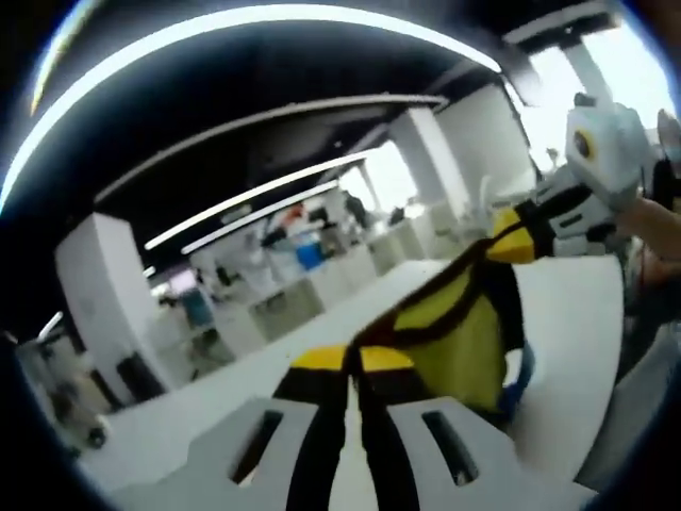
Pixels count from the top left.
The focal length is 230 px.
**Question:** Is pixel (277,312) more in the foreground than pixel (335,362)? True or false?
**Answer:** false

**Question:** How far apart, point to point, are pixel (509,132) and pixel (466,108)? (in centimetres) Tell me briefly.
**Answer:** The Euclidean distance from pixel (509,132) to pixel (466,108) measures 113 cm.

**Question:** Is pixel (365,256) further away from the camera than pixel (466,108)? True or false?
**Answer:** false

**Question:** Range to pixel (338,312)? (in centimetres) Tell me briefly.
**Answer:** Looking through the camera, pixel (338,312) is about 106 cm away.

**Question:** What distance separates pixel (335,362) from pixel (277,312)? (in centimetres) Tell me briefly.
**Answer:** distance from pixel (335,362) to pixel (277,312) is roughly 476 cm

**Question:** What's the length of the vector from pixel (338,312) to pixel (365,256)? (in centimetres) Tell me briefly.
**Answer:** The straight-line distance between pixel (338,312) and pixel (365,256) is 167 cm.

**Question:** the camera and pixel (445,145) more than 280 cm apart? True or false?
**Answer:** true

